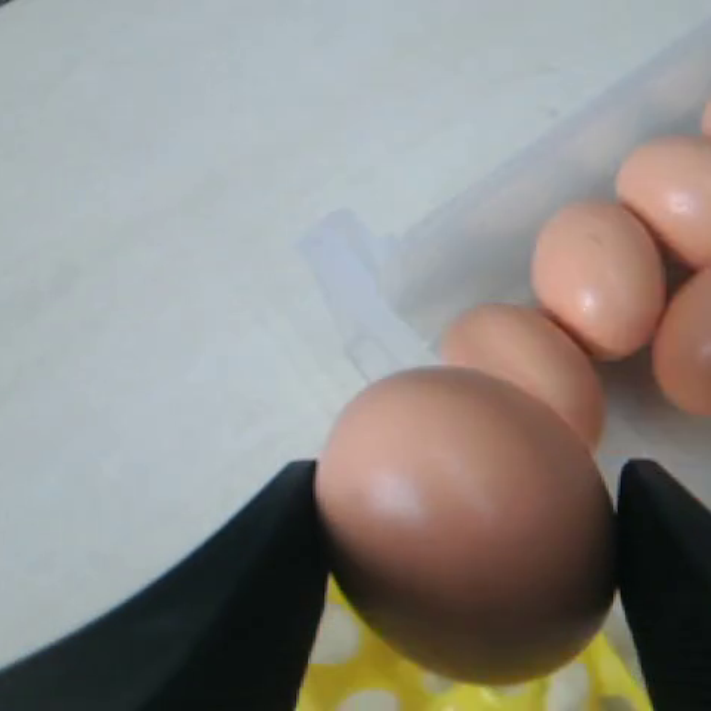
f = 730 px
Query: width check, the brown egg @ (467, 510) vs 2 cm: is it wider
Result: yes
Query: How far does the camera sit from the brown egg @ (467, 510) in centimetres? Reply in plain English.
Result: The camera is 9.8 cm from the brown egg @ (467, 510).
